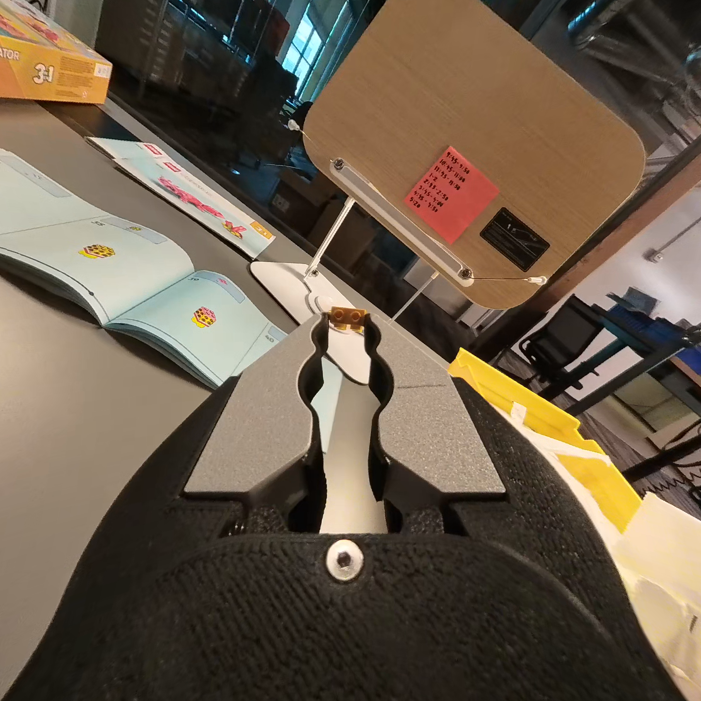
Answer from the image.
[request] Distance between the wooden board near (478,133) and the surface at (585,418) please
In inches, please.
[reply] approx 202.2 in
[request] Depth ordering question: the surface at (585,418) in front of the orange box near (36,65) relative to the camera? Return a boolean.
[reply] false
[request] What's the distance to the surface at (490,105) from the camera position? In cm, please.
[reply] 33.9 cm or so.
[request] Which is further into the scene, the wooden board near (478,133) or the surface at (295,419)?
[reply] The wooden board near (478,133).
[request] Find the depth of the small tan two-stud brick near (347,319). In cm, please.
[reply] Estimated at 14.4 cm.
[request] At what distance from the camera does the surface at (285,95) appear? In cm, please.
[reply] It's roughly 316.3 cm from the lens.
